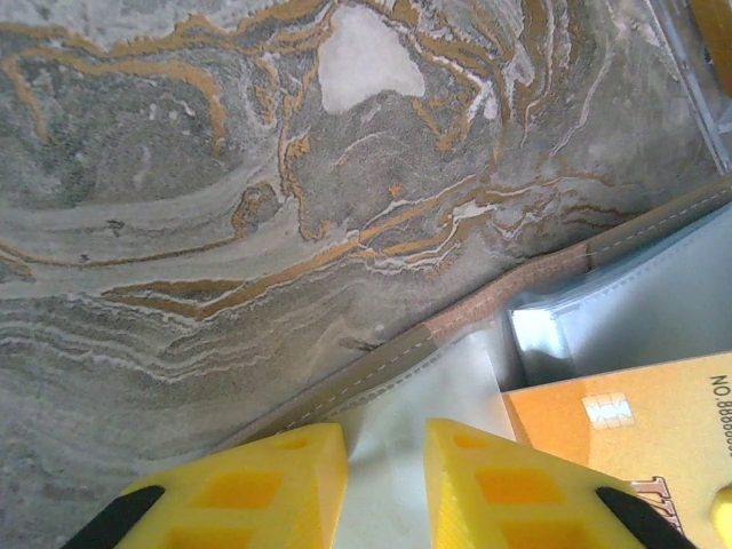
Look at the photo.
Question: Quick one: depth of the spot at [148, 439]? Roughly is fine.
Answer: 8 cm.

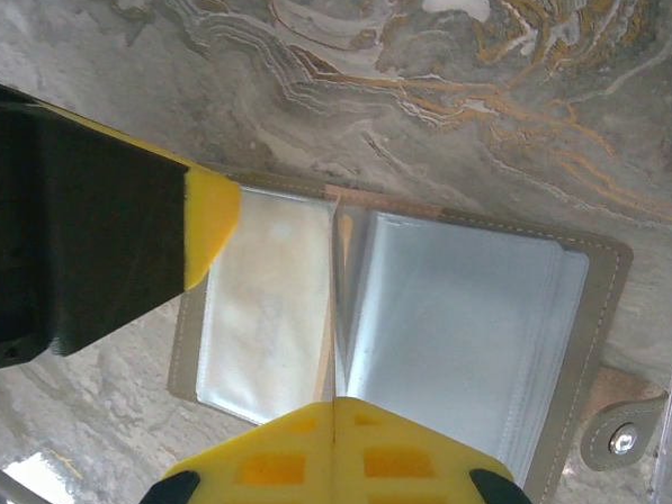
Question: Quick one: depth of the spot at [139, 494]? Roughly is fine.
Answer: 22 cm.

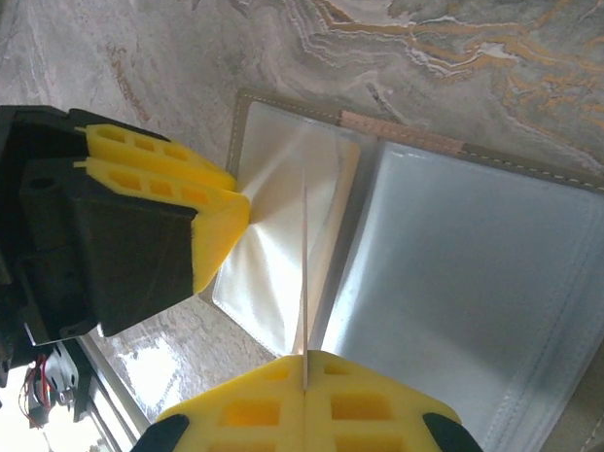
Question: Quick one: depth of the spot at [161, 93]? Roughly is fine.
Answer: 21 cm.

